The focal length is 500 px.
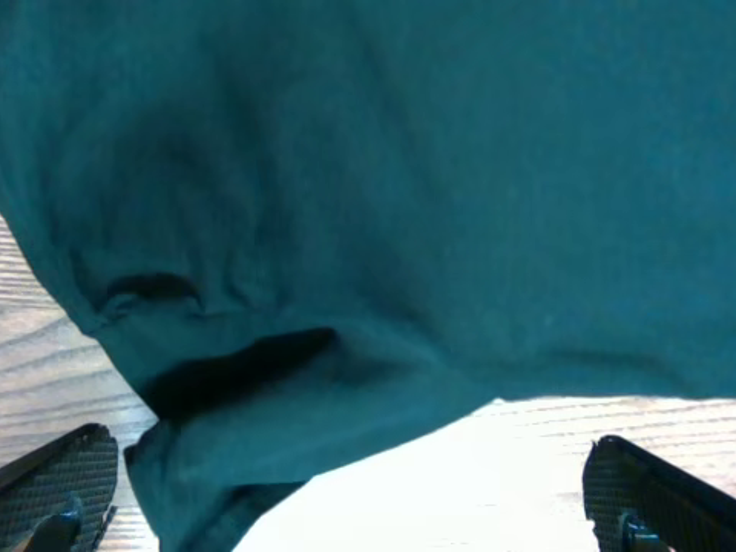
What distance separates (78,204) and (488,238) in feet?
0.577

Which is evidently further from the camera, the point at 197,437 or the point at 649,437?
the point at 649,437

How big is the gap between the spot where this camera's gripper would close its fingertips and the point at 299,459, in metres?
0.161

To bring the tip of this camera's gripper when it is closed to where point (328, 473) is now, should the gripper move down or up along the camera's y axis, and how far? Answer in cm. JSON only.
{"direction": "down", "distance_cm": 7.4}

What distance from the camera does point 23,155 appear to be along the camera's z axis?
7.33 inches

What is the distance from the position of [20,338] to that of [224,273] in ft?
0.322

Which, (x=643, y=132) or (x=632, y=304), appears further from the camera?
(x=632, y=304)

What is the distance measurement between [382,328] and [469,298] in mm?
44

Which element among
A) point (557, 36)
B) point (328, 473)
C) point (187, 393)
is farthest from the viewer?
point (328, 473)

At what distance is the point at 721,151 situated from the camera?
8.93 inches

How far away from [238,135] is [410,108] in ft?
0.229

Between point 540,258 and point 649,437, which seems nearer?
point 540,258

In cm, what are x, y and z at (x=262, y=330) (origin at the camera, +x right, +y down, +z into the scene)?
(-4.9, 2.5, 22.9)

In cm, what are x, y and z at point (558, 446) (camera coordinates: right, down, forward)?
(10.9, 9.8, 28.5)

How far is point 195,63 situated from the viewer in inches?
7.25

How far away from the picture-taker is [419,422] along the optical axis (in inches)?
10.06

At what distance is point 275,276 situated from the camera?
0.723ft

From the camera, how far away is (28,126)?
182 mm

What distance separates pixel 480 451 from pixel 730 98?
207mm

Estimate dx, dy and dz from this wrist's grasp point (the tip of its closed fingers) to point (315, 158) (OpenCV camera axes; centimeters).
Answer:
(-1.8, -8.2, 10.9)

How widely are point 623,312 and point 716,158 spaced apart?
0.265 ft

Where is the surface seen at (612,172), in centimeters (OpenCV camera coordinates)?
(10.8, -4.6, 22.4)

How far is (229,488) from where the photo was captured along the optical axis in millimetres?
241

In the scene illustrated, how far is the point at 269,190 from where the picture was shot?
207 mm

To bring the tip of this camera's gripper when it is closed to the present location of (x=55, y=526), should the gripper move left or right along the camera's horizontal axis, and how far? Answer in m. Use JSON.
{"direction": "left", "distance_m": 0.048}

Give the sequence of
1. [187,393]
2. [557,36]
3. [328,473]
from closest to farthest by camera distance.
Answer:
1. [557,36]
2. [187,393]
3. [328,473]

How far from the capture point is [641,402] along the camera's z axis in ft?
0.919
